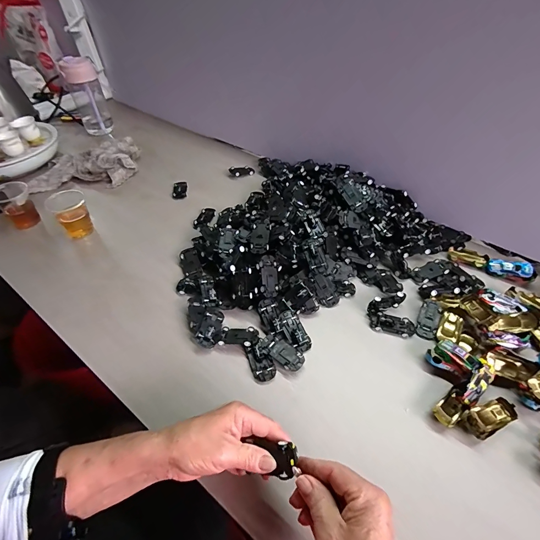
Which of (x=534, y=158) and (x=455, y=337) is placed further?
(x=534, y=158)

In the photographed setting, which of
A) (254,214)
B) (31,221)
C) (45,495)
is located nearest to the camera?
(45,495)

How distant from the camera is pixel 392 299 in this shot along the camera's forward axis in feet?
1.603

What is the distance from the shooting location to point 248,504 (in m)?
0.330

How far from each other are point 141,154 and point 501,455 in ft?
2.978

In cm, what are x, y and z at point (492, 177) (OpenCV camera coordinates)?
(68.7, -28.6, 97.2)

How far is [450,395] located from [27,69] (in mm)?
1426

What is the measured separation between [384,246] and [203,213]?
366 mm

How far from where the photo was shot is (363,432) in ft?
1.295

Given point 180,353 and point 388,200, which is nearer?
point 180,353

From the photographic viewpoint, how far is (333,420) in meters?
0.404

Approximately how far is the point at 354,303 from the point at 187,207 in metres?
0.404

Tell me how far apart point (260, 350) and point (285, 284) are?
114 millimetres

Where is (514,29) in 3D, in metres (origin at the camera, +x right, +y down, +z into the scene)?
(0.583, -0.572, 0.750)

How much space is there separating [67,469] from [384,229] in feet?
1.795

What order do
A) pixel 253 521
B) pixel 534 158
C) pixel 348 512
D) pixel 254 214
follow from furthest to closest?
1. pixel 534 158
2. pixel 254 214
3. pixel 253 521
4. pixel 348 512

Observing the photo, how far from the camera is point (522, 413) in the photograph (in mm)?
395

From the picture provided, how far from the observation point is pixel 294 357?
0.435 meters

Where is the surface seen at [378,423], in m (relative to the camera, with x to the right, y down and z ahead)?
(0.137, 0.194, 0.399)

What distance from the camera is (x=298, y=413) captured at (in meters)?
0.409

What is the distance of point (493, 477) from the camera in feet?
1.163

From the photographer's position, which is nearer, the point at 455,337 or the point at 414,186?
the point at 455,337

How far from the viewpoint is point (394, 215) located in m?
0.561
